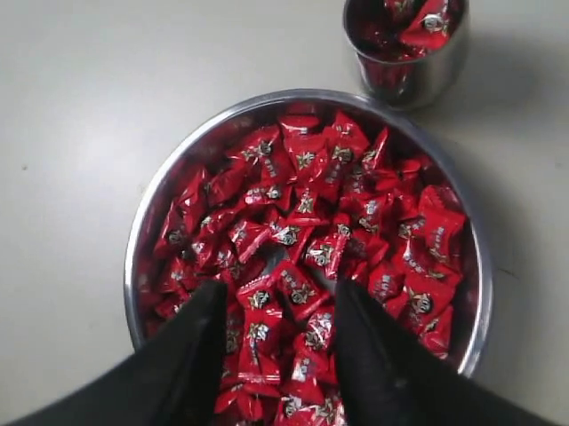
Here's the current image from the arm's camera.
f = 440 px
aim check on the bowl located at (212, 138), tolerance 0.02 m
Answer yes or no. no
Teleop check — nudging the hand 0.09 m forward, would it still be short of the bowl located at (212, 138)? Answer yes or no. yes
